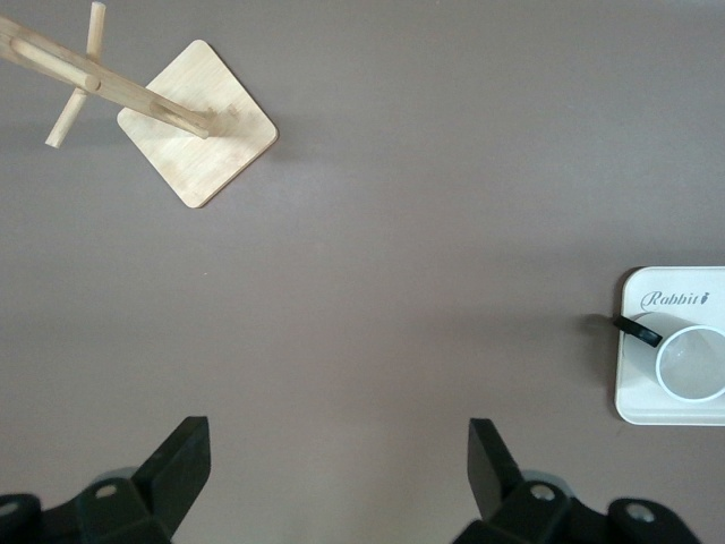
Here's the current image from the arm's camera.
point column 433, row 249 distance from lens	59.4 cm.
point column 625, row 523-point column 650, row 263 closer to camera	Point column 625, row 523.
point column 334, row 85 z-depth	57.1 cm.
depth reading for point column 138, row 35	57.6 cm.
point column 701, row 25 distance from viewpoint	53.7 cm.
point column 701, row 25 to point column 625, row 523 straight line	67.5 cm.
